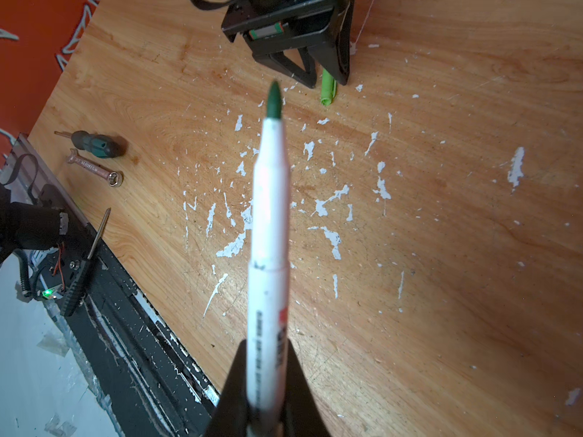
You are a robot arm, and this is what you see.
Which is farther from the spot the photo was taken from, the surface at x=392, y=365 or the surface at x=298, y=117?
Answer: the surface at x=298, y=117
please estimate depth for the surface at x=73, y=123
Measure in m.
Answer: approximately 0.410m
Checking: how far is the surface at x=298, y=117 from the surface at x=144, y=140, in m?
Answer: approximately 0.238m
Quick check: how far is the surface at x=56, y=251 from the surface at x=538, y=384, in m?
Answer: approximately 0.552m
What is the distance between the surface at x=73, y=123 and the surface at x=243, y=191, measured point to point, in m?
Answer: approximately 0.403m
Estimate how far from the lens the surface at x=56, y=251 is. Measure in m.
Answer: approximately 0.346m
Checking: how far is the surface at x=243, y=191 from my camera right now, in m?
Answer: approximately 0.270m
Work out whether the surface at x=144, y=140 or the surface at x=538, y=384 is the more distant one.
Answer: the surface at x=144, y=140
